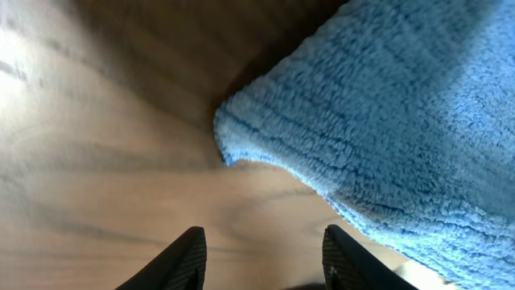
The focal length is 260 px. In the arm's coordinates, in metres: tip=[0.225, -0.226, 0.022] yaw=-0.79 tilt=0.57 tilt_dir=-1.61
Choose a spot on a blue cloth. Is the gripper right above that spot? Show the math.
Blue cloth: pixel (378, 113)
Going straight down, the gripper lands at: (227, 168)
Error right in the picture ≈ 0.046 m
Error up in the picture ≈ 0.038 m
Picture right, in the arm's axes = (cos(yaw), sin(yaw)) = (cos(-0.79), sin(-0.79)) = (0.704, -0.710)
Picture up, in the arm's axes = (-sin(yaw), cos(yaw)) = (0.710, 0.704)
Move = error right × picture right + error up × picture up = 0.046 × (0.704, -0.710) + 0.038 × (0.710, 0.704) = (0.059, -0.006) m
Goal = tip + move = (0.225, -0.226) + (0.059, -0.006) = (0.284, -0.232) m
Length of the move = √(0.059² + (-0.006)²) = 0.059 m
Lined up (within 0.02 m)? 0.059 ≥ 0.02, so no
